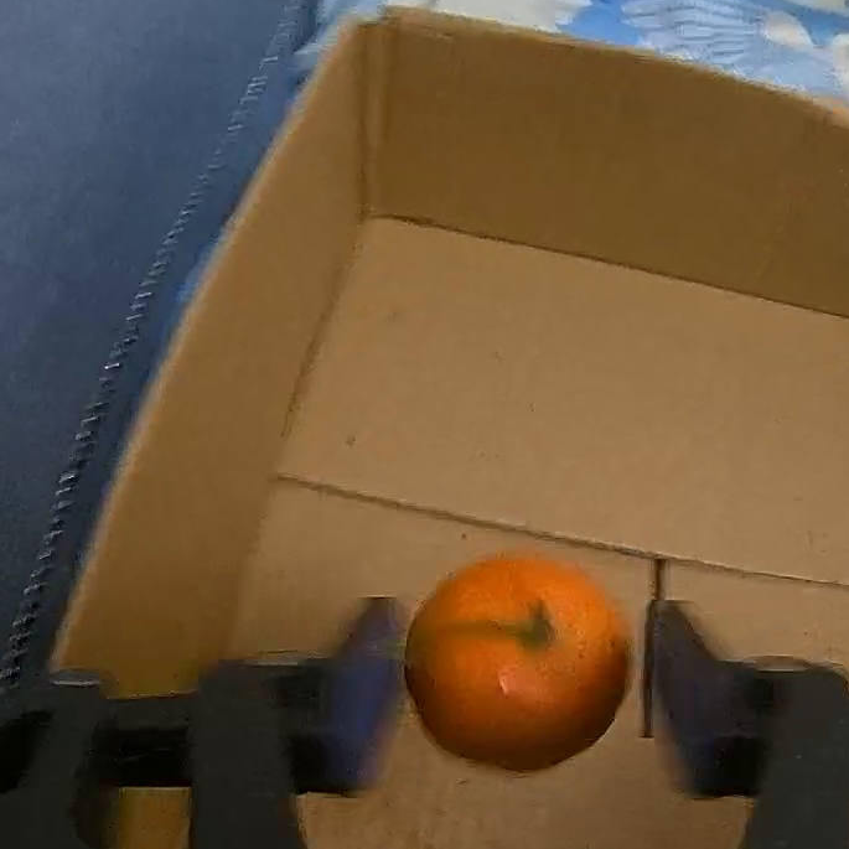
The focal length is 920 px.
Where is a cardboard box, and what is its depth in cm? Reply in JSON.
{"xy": [792, 366], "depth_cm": 36.5}
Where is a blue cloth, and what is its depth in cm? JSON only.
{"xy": [14, 108], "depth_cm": 24.8}
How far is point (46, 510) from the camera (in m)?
0.259
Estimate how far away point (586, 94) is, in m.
0.322
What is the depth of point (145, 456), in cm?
19.2
